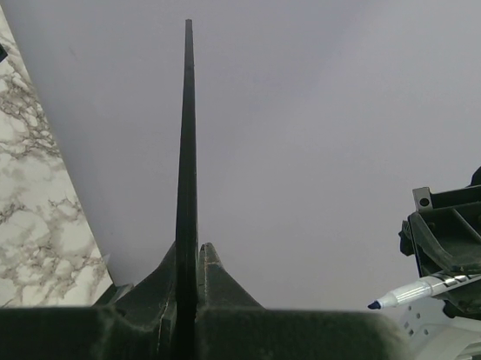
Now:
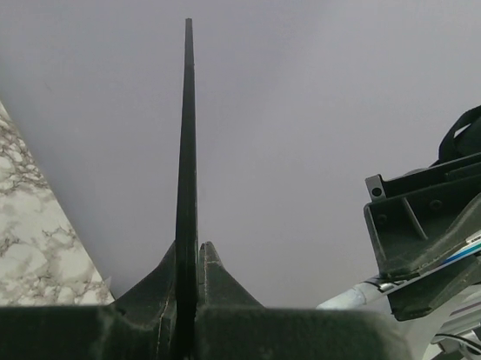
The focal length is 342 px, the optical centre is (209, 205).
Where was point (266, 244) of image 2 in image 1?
[270, 246]
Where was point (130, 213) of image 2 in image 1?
[138, 194]
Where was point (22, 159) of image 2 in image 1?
[37, 124]
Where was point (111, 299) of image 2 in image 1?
[108, 281]
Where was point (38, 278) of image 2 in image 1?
[38, 248]
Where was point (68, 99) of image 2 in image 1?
[91, 69]
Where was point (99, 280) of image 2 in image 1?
[98, 256]
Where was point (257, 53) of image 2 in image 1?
[293, 50]
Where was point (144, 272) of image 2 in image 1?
[144, 255]
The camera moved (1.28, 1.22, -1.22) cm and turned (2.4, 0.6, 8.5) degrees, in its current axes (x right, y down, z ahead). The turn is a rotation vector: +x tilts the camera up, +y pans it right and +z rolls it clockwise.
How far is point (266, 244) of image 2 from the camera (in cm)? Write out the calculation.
In image 1: (270, 246)
Lens distortion: small
With the camera's turn undone = (270, 246) rotated by (-2.4, -0.6, -8.5) degrees = (273, 251)
Shift in x = 273 − 266 = 7 px, too small to triangulate
Depth ≈ 69.7 cm
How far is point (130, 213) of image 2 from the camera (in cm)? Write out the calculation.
In image 1: (138, 194)
Lens distortion: small
With the camera's turn undone = (138, 194) rotated by (-2.4, -0.6, -8.5) degrees = (134, 219)
Shift in y = 219 − 213 = 6 px, too small to triangulate
Depth ≈ 70.4 cm
